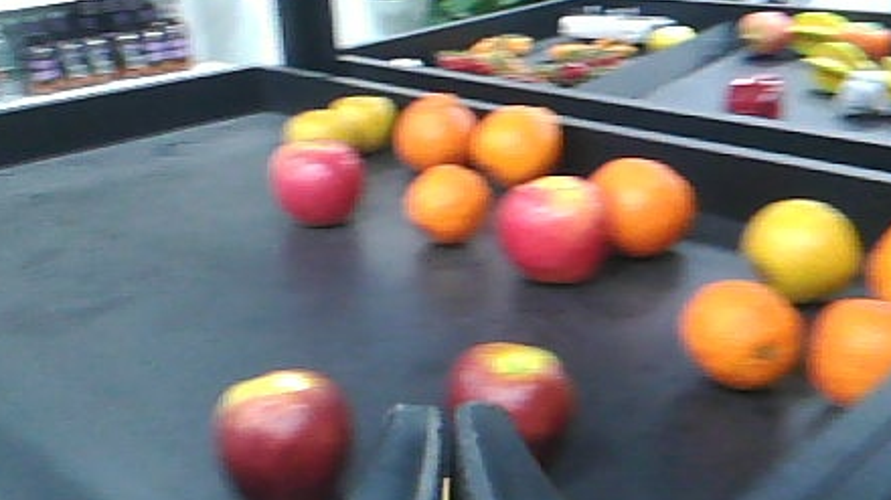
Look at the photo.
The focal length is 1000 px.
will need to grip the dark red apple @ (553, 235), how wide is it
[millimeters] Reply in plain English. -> The breadth of the dark red apple @ (553, 235) is about 93 mm.
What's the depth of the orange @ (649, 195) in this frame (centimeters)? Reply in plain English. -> The depth of the orange @ (649, 195) is 88.7 cm.
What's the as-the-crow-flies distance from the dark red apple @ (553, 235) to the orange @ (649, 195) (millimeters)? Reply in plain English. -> Straight-line distance, the dark red apple @ (553, 235) to the orange @ (649, 195): 109 mm.
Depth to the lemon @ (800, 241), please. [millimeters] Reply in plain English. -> The distance from the camera to the lemon @ (800, 241) is 779 mm.
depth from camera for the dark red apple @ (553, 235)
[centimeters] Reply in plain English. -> From the viewpoint of this photo, the dark red apple @ (553, 235) is 83.8 cm away.
